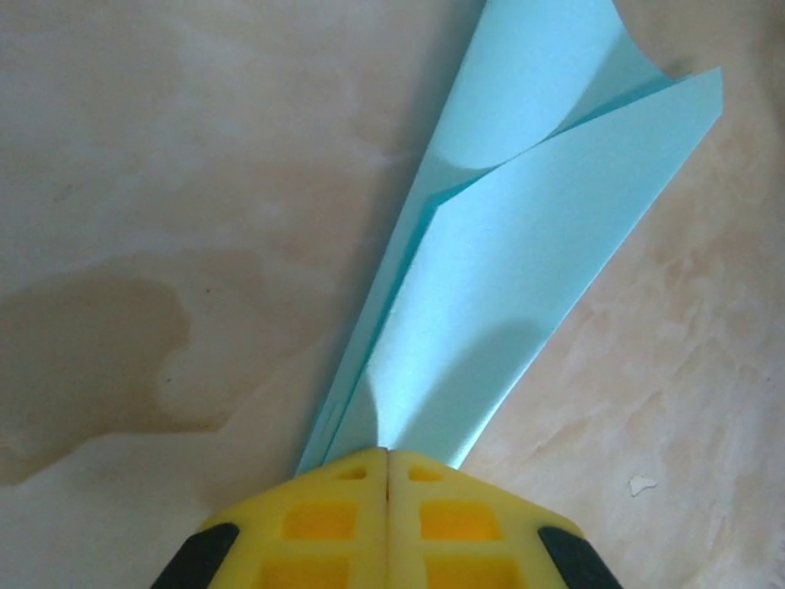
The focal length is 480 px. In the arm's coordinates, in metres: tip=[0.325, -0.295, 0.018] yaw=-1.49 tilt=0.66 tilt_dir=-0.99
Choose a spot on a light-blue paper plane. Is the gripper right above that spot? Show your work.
Light-blue paper plane: at (562, 134)
Going straight down, the gripper lands at: (380, 468)
Offset right in the picture: about 0.045 m
Offset up in the picture: about 0.069 m
Picture right, in the arm's axes = (cos(yaw), sin(yaw)) = (cos(-1.49), sin(-1.49)) = (0.081, -0.997)
Picture up, in the arm's axes = (-sin(yaw), cos(yaw)) = (0.997, 0.081)
Move = offset right * picture right + offset up * picture up = 0.045 * (0.081, -0.997) + 0.069 * (0.997, 0.081) = (0.072, -0.039) m
New position = tip + move = (0.325, -0.295) + (0.072, -0.039) = (0.397, -0.334) m
Length of the move = sqrt(0.072^2 + (-0.039)^2) = 0.082 m
Lined up (within 0.02 m)? 0.082 >= 0.02, so no
